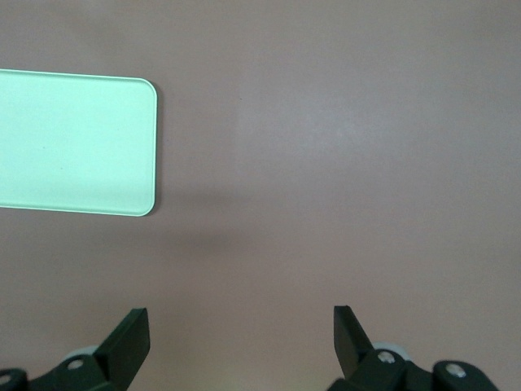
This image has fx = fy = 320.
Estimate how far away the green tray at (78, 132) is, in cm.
62.8
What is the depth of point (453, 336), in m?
0.659
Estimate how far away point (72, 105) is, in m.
0.604
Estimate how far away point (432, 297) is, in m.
0.648
